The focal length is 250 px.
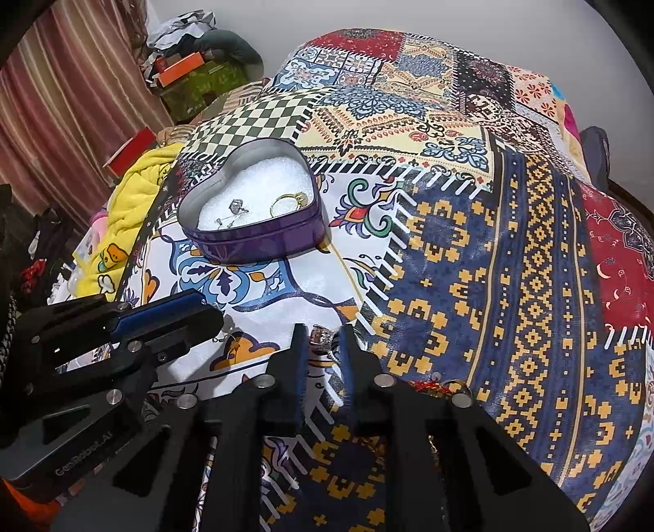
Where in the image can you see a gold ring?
(286, 203)

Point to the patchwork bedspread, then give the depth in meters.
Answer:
[491,246], 0.132 meters

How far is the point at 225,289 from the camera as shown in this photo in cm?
15.1

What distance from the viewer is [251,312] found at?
14.1cm

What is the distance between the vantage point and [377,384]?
7.4 centimetres

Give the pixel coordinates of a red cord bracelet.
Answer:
(429,387)

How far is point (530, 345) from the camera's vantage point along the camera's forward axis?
10.1 centimetres

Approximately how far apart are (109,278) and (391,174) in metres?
0.473

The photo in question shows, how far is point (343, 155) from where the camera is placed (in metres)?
0.182

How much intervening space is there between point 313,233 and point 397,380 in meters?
0.101

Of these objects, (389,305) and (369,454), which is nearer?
(369,454)

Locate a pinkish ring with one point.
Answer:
[321, 338]

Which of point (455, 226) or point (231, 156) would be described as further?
point (231, 156)

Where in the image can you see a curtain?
[61, 102]

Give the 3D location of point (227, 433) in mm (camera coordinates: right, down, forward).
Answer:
(-24, 43, 54)

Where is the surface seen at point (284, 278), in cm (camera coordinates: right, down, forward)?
(-2.0, 0.5, 14.9)

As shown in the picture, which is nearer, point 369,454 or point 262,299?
point 369,454

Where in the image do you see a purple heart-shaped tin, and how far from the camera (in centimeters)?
(262,246), 14.9 centimeters

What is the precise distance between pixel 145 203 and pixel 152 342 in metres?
0.423

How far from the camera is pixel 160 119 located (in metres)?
1.264

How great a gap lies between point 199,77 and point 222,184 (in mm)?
1490

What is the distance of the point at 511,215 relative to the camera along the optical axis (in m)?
0.130

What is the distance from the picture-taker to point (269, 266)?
6.19 inches
